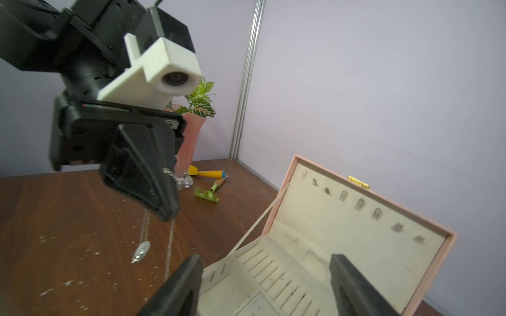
Teleop check — nudging the hand 10 centimeters forward, would it still be short of the open jewelry box at column 356, row 232? Write 1 for yes and 0 for no.
Answer: 1
Estimate the left/right move needed to align the gripper with the open jewelry box at column 356, row 232.
Answer: 15.3 centimeters to the right.
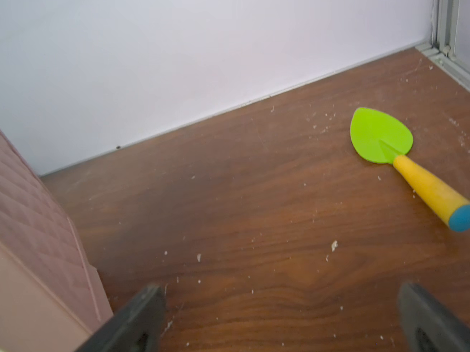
Teleop check — nudging the hand 35 centimeters forward, would it still be short of the green trowel? Write 1 for yes and 0 for no.
Answer: 0
Estimate the left/right move needed to align the gripper with the green trowel.
Answer: 15.8 centimeters to the right.
